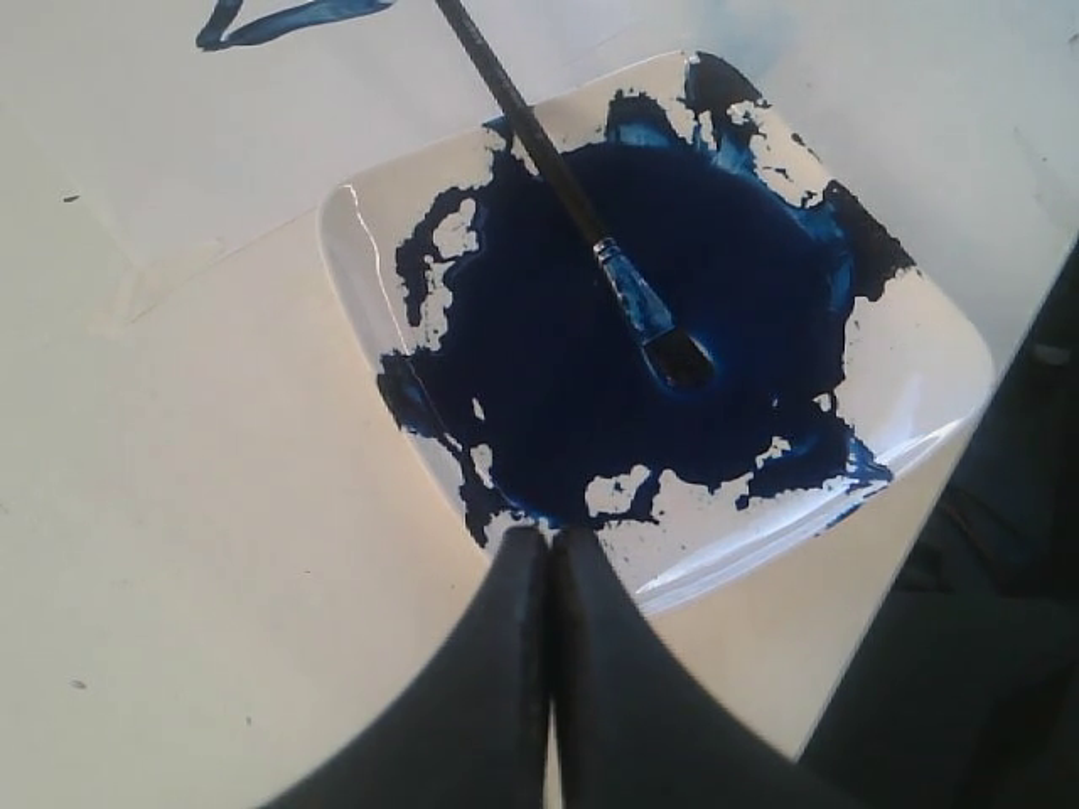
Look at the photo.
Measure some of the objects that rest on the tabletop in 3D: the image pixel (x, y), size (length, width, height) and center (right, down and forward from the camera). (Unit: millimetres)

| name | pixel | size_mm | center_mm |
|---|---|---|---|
| white square plate | [491, 334] | [231, 230, 23] | [46, -43, 364] |

